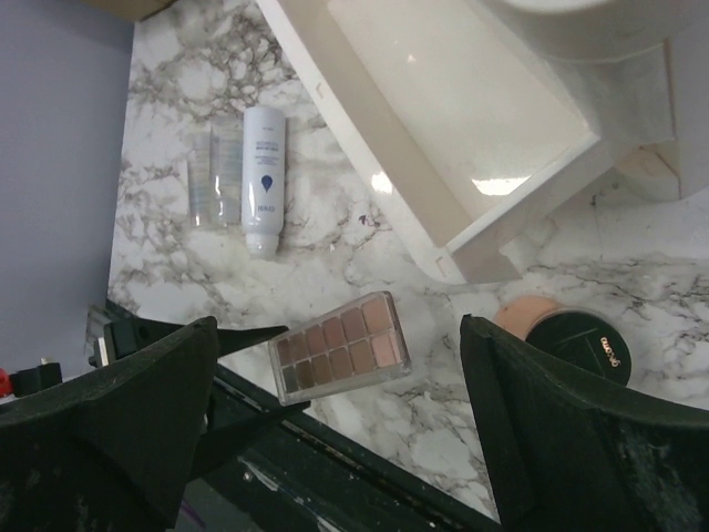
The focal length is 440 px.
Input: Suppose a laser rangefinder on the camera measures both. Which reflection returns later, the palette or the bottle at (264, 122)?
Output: the bottle
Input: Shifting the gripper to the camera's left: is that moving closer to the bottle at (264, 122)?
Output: yes
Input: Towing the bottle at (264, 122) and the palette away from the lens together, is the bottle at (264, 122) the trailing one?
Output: no
